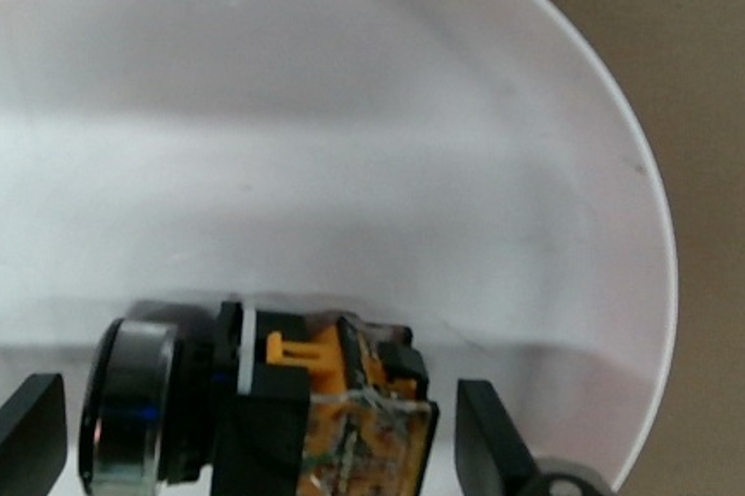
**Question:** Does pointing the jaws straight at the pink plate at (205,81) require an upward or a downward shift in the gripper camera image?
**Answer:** up

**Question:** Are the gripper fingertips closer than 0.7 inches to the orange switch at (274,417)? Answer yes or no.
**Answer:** no

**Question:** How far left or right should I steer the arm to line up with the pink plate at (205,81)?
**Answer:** 0.4 inches to the left

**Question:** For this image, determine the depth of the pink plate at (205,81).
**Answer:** 5.1 inches

